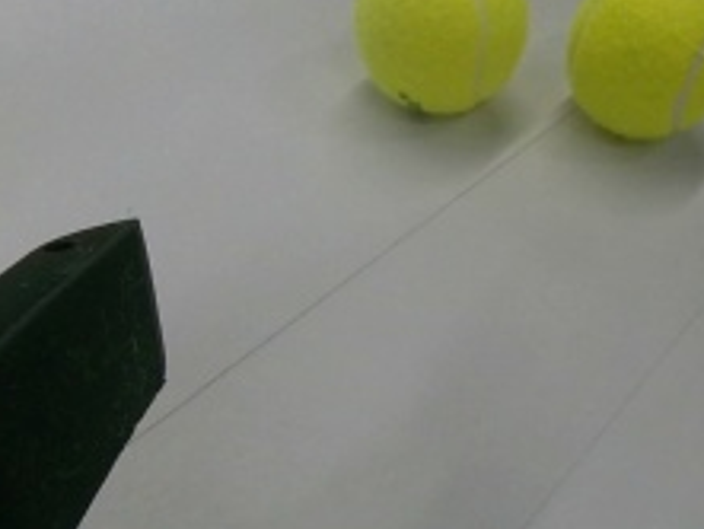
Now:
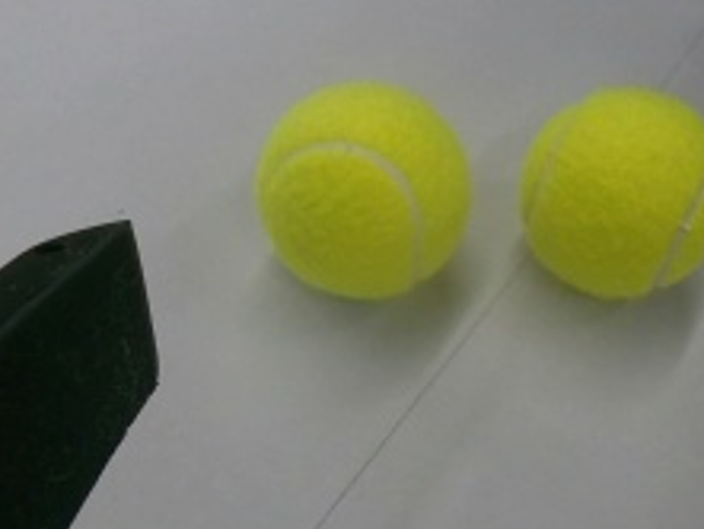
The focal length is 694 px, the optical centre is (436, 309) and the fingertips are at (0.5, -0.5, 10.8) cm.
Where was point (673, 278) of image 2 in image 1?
[690, 113]
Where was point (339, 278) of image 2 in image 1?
[414, 71]
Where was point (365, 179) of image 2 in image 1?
out of view
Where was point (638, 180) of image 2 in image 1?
[665, 9]
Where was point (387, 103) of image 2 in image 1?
out of view
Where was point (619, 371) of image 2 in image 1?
[639, 195]
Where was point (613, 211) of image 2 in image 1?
[642, 35]
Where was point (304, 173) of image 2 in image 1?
out of view
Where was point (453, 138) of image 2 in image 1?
out of view
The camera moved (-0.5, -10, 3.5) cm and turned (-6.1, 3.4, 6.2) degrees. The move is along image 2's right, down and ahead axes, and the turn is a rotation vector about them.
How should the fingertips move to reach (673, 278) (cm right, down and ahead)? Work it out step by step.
Match in image 1: (690, 113)
Lens distortion: small
Without the rotation = (690, 113) rotated by (6.1, -3.4, -6.2) degrees = (626, 10)
Parallax in y = 10 - 278 = -268 px
Pixels from centre = 10 - 309 = -299 px
Depth = (focal length × move down - pixels from centre × move ahead) / parallax = (694 × (-10) - (-299) × 3.5) / (-268) = (-6940 - (-1046.5)) / (-268) = -5893.5 / (-268) = 22.0 cm
Right of the camera = (x - centre x) × depth / focal length = (673 - 436) × 22.0 / 694 = 7.5 cm
Down from the camera = (y - centre y) × depth / focal length = (278 - 309) × 22.0 / 694 = -1.0 cm
From the fingertips = (right, down, depth) - fingertips = (7.5, -1.0, 22.0) - (0.5, -0.5, 10.8) = (7.0, -0.5, 11.2) cm
Is that point where the fingertips would close? no
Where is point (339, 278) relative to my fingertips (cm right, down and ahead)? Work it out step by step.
Match in image 1: (414, 71)
Lens distortion: small
Without the rotation = (414, 71) rotated by (6.1, -3.4, -6.2) degrees = (340, -10)
Parallax in y = -10 - 278 = -288 px
Pixels from centre = -10 - 309 = -319 px
Depth = (focal length × move down - pixels from centre × move ahead) / parallax = (694 × (-10) - (-319) × 3.5) / (-288) = (-6940 - (-1116.5)) / (-288) = -5823.5 / (-288) = 20.2 cm
Right of the camera = (x - centre x) × depth / focal length = (339 - 436) × 20.2 / 694 = -2.8 cm
Down from the camera = (y - centre y) × depth / focal length = (278 - 309) × 20.2 / 694 = -0.9 cm
From the fingertips = (right, down, depth) - fingertips = (-2.8, -0.9, 20.2) - (0.5, -0.5, 10.8) = (-3.3, -0.4, 9.4) cm
Is that point where the fingertips would close? no
